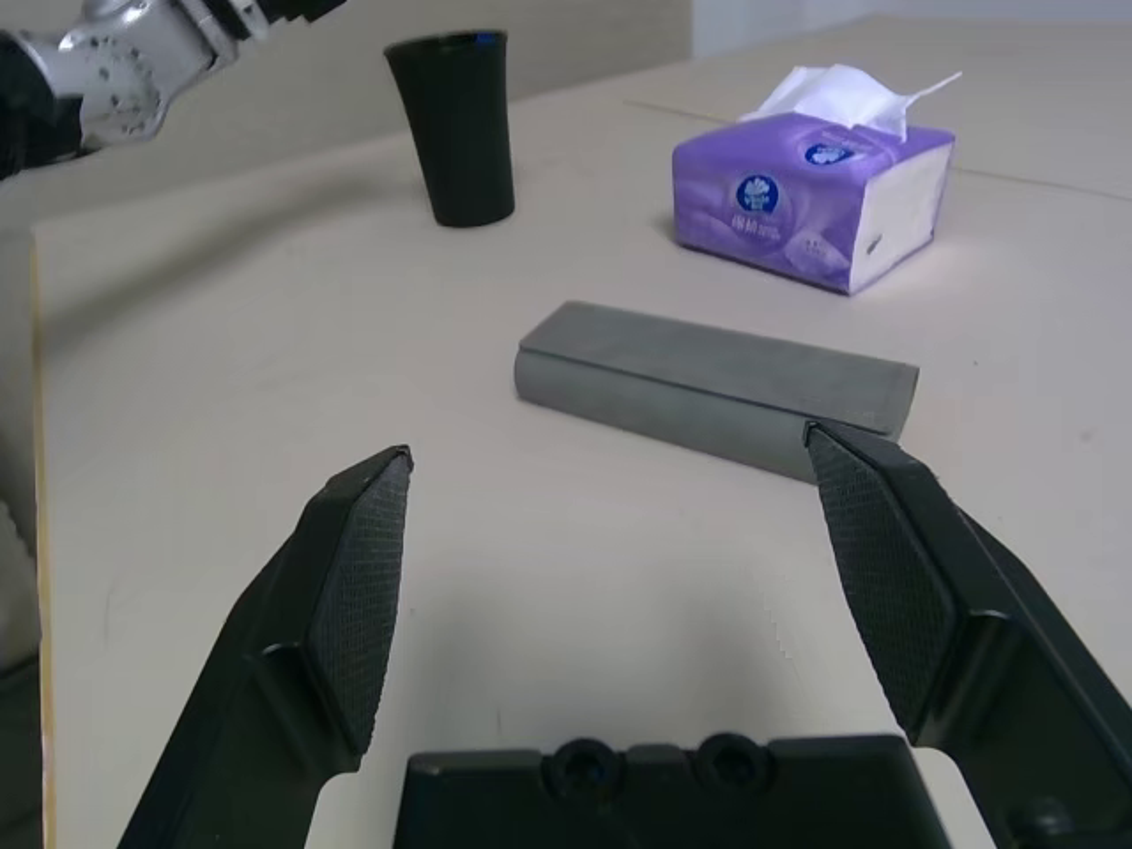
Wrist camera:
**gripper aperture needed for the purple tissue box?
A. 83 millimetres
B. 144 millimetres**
A

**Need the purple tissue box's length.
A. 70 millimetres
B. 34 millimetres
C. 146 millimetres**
C

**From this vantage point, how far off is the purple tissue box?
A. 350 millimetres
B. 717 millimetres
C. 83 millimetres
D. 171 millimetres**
A

